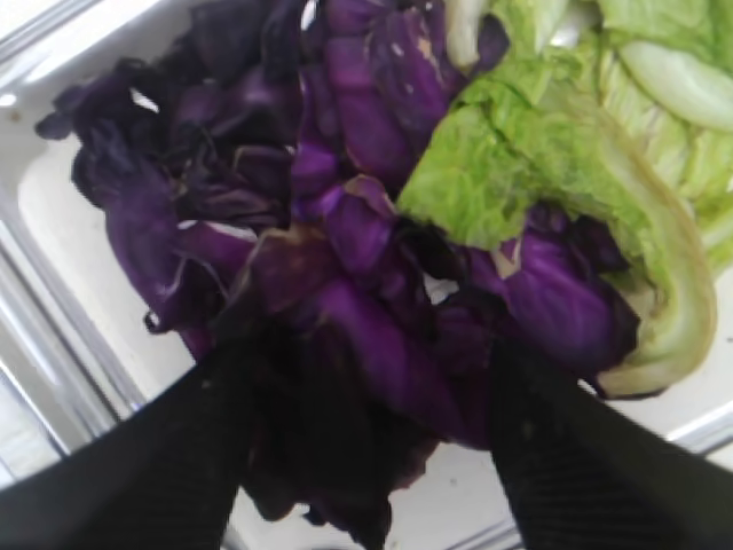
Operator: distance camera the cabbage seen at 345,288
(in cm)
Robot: 12.5 cm
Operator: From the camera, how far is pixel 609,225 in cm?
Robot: 13.5 cm
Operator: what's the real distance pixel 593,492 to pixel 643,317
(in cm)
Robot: 7.1 cm
